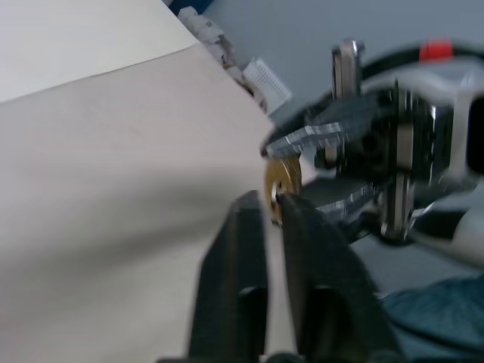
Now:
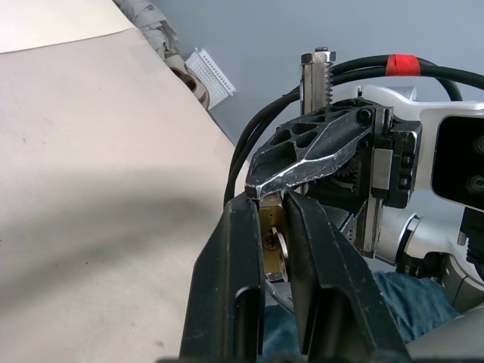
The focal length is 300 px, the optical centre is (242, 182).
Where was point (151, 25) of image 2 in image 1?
[210, 40]
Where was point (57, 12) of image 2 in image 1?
[135, 34]
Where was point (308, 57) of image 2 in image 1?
moved
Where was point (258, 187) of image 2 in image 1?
moved
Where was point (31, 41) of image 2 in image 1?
[116, 60]
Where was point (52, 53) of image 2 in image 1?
[132, 70]
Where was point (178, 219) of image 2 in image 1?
hidden
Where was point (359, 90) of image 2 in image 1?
moved
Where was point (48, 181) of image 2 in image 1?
[133, 182]
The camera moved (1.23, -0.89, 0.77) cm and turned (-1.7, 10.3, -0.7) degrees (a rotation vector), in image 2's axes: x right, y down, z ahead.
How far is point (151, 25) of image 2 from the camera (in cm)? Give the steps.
Match in image 1: (210, 40)
Lens distortion: small
Corrected for the turn = (210, 40) rotated by (1.7, -10.3, 0.7) degrees = (155, 23)
Shift in x = 155 - 151 = 4 px, too small to triangulate
Depth ≈ 99.6 cm
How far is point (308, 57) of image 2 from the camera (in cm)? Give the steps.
Match in image 1: it moved, so can't triangulate
Depth ≈ 14.6 cm
